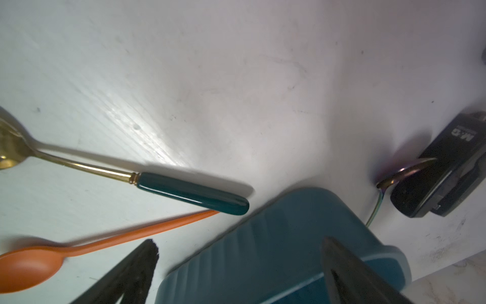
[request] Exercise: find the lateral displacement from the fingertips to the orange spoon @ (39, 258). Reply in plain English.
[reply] To be in line with the orange spoon @ (39, 258), the fingertips should slide 16.2 centimeters to the left.
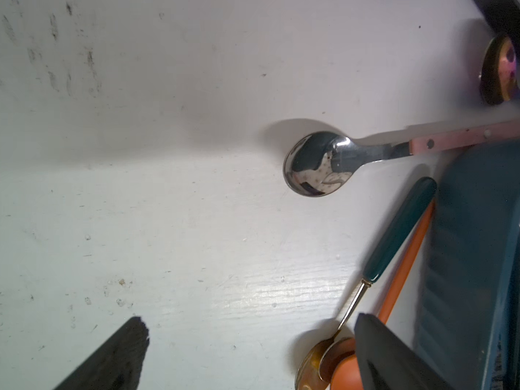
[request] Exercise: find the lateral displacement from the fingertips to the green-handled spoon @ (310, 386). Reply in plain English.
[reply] To be in line with the green-handled spoon @ (310, 386), the fingertips should slide 4.4 centimeters to the right.
